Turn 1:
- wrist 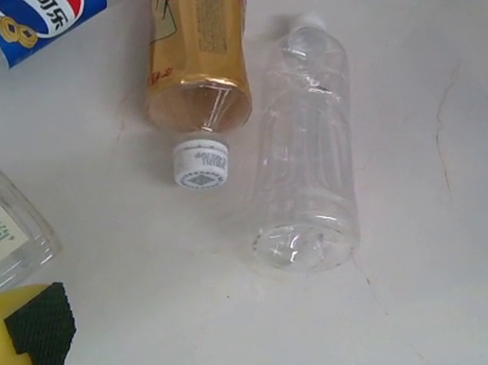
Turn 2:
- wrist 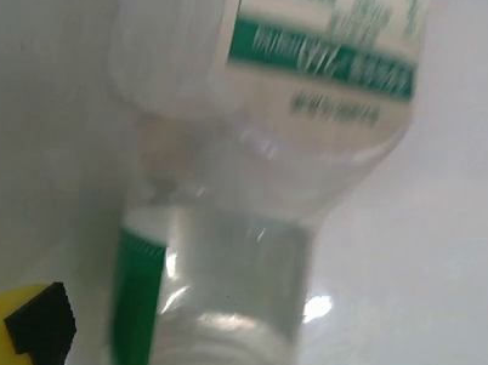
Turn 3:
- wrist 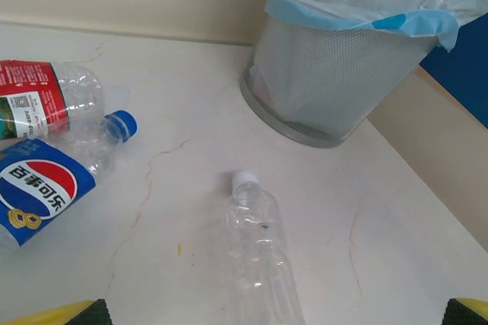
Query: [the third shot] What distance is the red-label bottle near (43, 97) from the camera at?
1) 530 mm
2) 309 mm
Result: 2
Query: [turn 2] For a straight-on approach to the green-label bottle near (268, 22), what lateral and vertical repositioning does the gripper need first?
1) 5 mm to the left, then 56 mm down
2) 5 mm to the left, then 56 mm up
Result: 2
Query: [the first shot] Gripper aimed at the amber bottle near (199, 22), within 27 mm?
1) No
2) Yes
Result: 1
